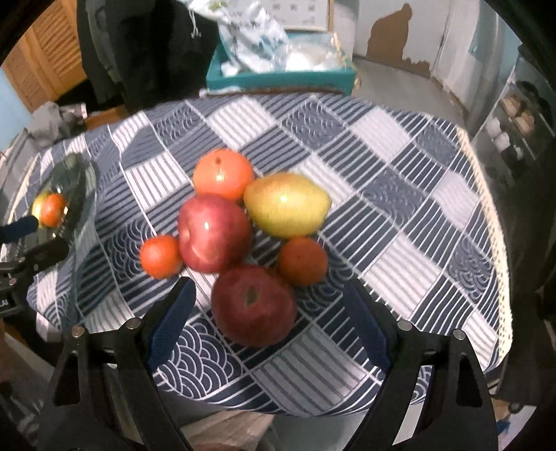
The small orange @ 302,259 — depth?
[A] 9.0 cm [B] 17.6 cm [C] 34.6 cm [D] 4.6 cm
B
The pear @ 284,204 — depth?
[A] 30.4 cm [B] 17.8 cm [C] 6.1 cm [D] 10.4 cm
B
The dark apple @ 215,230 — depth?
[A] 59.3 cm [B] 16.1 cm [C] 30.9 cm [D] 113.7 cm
B
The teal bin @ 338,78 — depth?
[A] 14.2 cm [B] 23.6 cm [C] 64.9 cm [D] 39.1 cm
D
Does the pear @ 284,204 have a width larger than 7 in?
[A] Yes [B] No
B
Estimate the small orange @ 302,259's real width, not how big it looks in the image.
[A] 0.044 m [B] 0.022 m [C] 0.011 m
A
